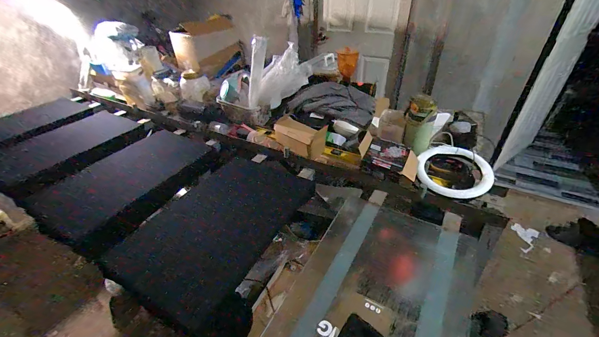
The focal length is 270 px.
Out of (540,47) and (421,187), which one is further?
(540,47)

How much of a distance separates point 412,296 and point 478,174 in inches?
20.14

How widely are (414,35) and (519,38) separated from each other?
66.2 centimetres

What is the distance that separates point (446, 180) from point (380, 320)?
1.963 ft

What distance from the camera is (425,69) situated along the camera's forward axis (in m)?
2.106

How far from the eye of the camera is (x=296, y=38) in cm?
250.4

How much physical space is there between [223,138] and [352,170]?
0.645 metres

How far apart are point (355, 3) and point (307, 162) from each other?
179.5cm

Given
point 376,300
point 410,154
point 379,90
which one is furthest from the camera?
point 379,90

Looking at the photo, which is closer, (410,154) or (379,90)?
(410,154)

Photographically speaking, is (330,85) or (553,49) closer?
(330,85)

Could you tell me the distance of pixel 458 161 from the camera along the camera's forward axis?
0.959 meters

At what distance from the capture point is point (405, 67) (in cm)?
219.7

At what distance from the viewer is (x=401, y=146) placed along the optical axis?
3.180 ft

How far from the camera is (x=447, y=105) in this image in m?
2.069

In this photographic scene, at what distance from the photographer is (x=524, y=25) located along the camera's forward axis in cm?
159.9

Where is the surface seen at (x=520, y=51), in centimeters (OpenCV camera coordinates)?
(138.9, -73.4, 166.7)

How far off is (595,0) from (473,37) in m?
0.577

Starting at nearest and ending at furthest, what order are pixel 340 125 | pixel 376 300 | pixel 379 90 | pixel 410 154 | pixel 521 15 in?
pixel 376 300
pixel 410 154
pixel 340 125
pixel 521 15
pixel 379 90

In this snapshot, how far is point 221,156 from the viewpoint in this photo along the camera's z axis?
3.995ft

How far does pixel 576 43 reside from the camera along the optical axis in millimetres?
1654

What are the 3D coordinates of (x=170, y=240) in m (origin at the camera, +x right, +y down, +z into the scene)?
(-0.369, 0.205, 0.760)

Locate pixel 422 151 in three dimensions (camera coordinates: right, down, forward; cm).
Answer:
(47.7, -6.5, 103.0)
